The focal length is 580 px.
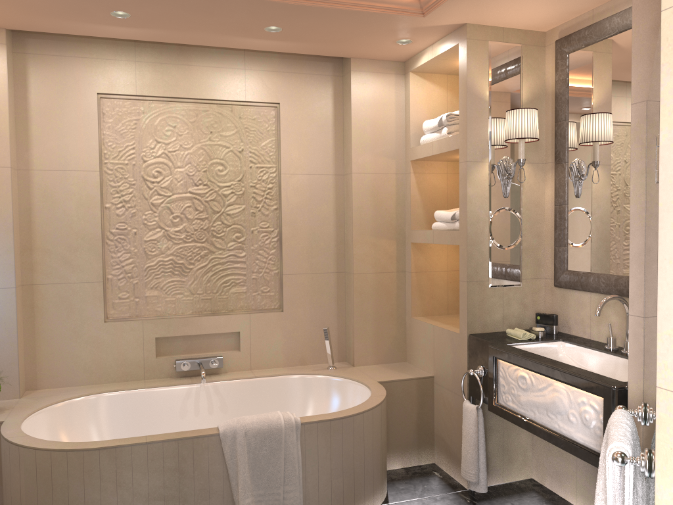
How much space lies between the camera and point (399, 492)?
3.14 meters

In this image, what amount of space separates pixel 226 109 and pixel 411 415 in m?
2.17

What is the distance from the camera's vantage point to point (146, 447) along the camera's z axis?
248 centimetres

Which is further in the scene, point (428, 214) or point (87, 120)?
point (428, 214)

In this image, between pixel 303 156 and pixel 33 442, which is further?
pixel 303 156

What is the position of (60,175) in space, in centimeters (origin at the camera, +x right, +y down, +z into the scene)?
(-156, -43, 330)

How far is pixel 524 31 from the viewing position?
3.17m

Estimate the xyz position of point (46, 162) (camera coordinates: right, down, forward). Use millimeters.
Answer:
(-1625, -504, 3272)

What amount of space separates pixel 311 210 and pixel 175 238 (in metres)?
0.86

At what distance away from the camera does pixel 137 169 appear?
3.45m

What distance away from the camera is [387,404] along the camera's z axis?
11.2 feet

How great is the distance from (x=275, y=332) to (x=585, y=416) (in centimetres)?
200

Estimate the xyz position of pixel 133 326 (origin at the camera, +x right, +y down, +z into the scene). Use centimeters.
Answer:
(-120, 44, 345)

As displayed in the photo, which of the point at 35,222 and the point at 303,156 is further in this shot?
the point at 303,156

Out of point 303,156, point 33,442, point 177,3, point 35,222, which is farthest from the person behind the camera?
point 303,156

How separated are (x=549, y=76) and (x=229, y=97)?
1864mm

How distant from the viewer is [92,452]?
7.95 ft

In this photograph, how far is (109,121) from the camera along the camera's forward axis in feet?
11.1

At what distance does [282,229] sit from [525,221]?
148 cm

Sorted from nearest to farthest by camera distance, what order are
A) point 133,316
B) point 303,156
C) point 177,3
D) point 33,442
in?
point 33,442 < point 177,3 < point 133,316 < point 303,156

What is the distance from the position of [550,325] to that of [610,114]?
110cm

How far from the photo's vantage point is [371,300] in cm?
377

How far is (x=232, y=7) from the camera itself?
2796 mm
